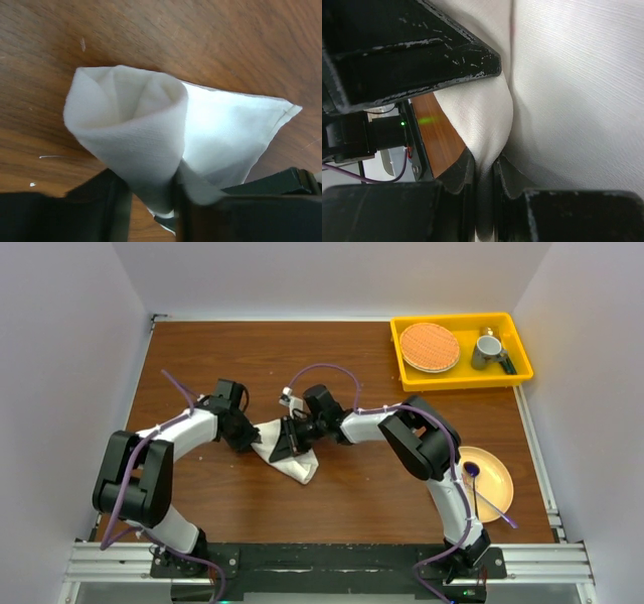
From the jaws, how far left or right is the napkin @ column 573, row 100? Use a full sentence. The TCP must translate sideways to align with the napkin @ column 573, row 100, by 4.2 cm to the right.
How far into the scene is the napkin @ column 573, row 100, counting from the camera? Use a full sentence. The napkin @ column 573, row 100 has a depth from the camera of 9.2 cm.
